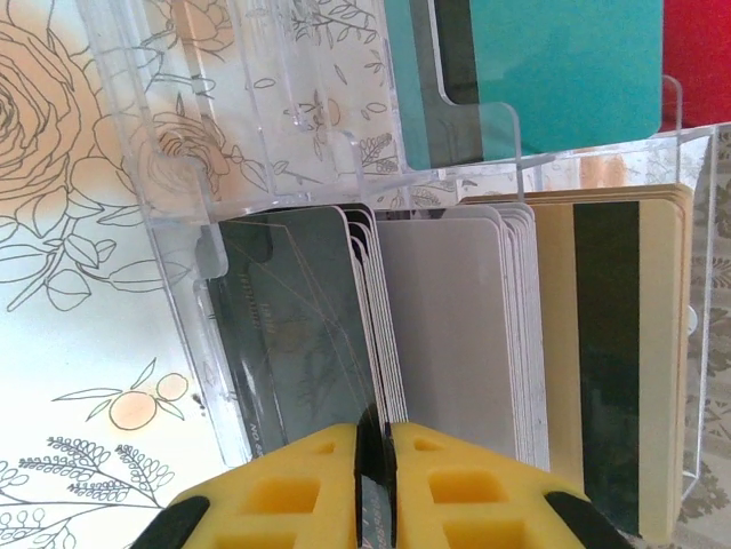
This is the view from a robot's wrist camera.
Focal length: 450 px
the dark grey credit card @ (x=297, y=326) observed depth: 9.5cm
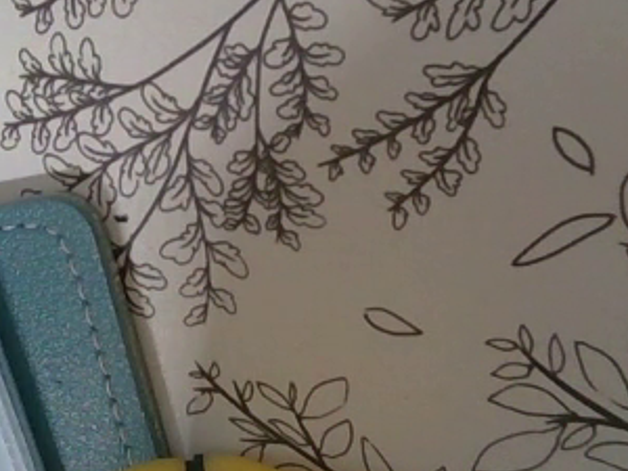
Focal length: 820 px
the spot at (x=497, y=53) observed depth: 7.5cm
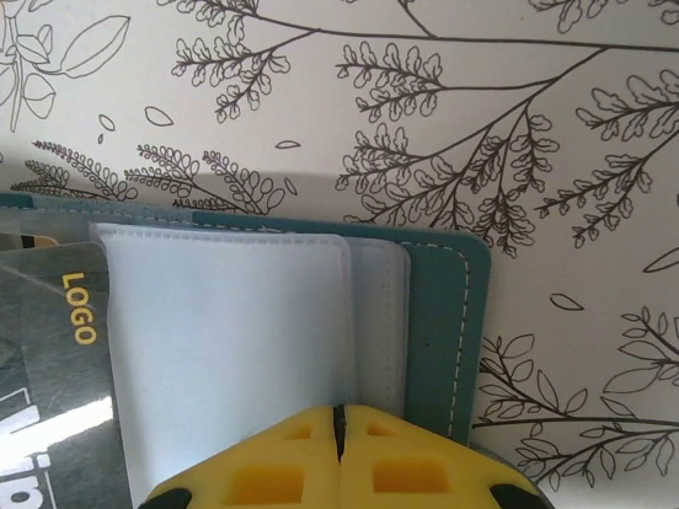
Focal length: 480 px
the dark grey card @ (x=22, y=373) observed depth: 9.2cm
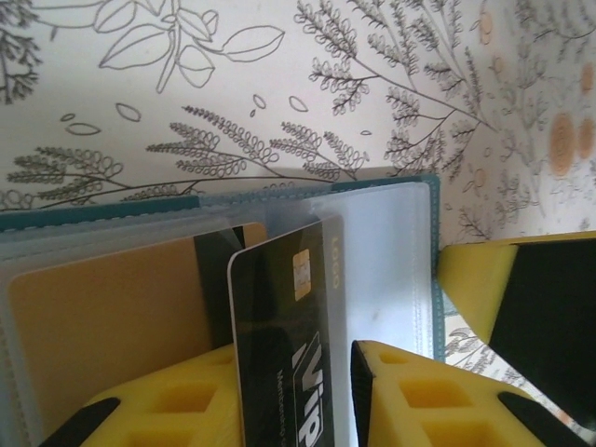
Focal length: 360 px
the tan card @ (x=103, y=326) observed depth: 7.5cm
